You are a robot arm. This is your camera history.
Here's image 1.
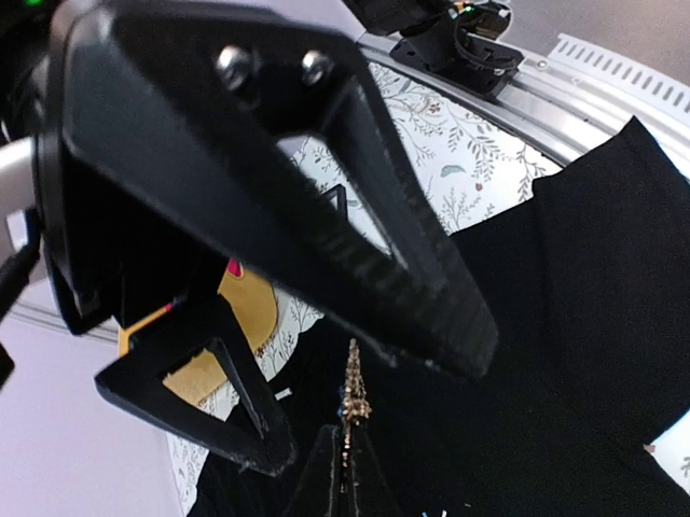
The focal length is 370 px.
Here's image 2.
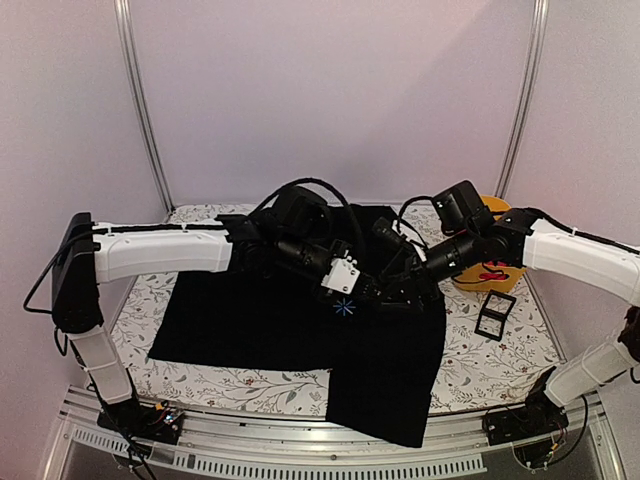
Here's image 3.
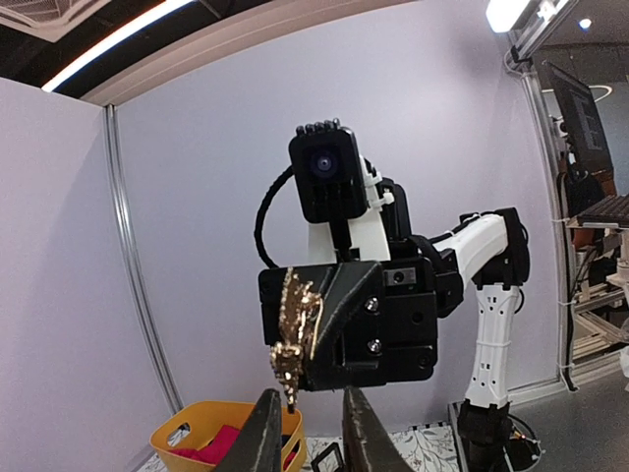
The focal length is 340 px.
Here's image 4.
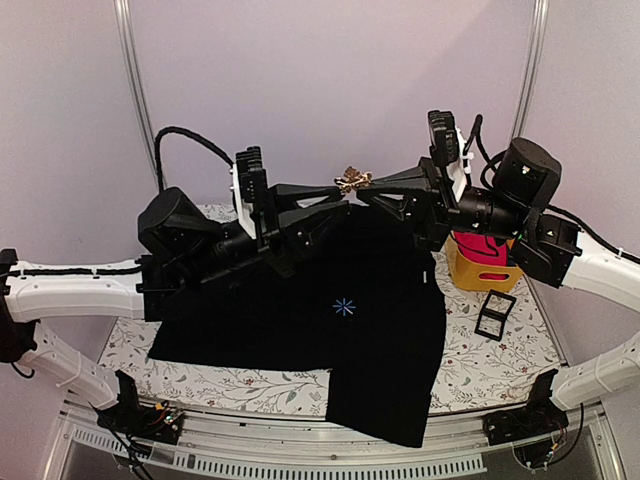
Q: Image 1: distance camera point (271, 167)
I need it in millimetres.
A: 43 mm.
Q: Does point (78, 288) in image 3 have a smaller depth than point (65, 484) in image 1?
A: Nope.
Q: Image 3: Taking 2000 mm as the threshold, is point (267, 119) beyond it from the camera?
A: Nope.
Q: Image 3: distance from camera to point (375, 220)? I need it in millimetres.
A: 197 mm.
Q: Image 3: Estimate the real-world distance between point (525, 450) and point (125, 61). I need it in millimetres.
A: 2826 mm.
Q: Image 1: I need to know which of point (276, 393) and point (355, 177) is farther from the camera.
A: Point (276, 393).
